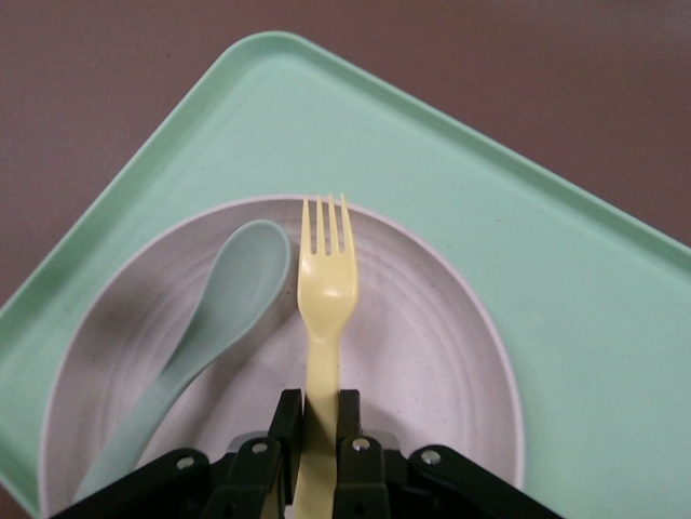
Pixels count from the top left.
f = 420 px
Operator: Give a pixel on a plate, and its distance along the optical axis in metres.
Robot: (433, 358), 0.193m
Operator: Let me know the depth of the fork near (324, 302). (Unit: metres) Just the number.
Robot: 0.167
